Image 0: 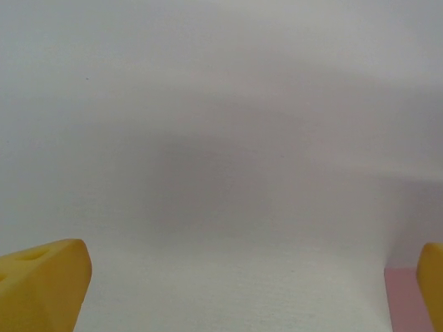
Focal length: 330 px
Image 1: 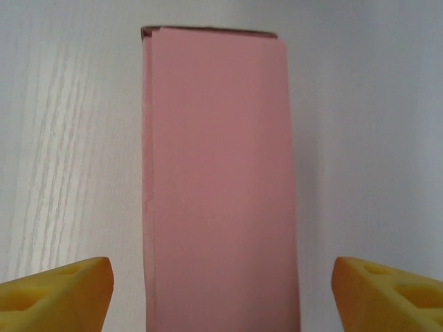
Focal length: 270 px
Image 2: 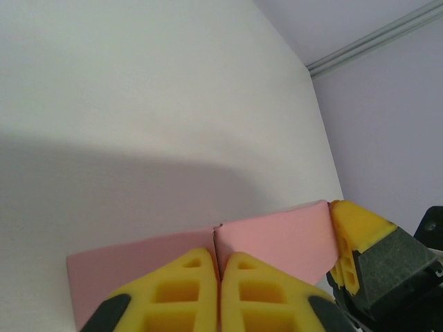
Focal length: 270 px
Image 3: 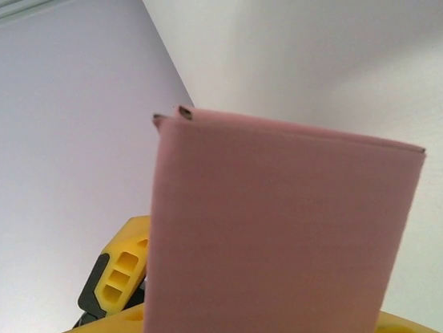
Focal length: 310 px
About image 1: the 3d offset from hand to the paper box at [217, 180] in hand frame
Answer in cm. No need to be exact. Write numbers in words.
Zero centimetres to the left, four centimetres up and zero centimetres back
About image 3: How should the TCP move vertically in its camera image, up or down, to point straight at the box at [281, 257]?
Up
